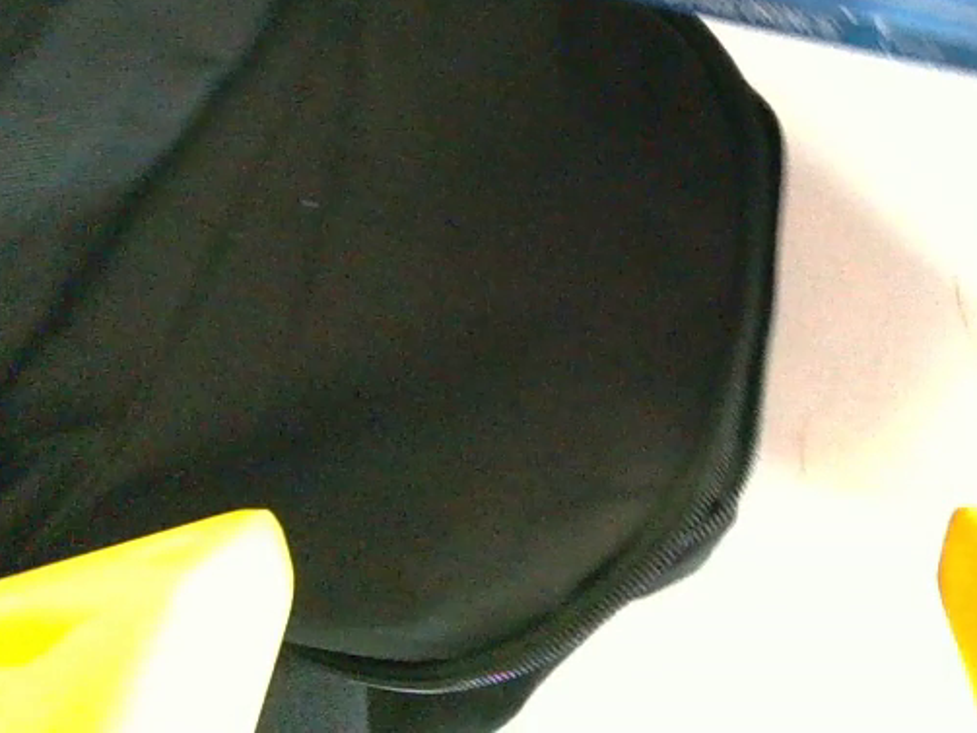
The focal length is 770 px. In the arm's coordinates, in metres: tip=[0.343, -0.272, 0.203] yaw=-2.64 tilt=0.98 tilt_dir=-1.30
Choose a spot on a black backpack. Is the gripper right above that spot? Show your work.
Black backpack: pixel (368, 286)
Spot straight below the gripper: (470, 612)
Error right in the picture ≈ -0.037 m
Error up in the picture ≈ 0.095 m
Picture right, in the arm's axes = (cos(yaw), sin(yaw)) = (cos(-2.64), sin(-2.64)) = (-0.877, -0.481)
Picture up, in the arm's axes = (-sin(yaw), cos(yaw)) = (0.481, -0.877)
Move = error right × picture right + error up × picture up = -0.037 × (-0.877, -0.481) + 0.095 × (0.481, -0.877) = (0.078, -0.066) m
New position = tip + move = (0.343, -0.272) + (0.078, -0.066) = (0.421, -0.338) m
Length of the move = √(0.078² + (-0.066)²) = 0.102 m
Lined up (within 0.02 m)? 0.102 ≥ 0.02, so no
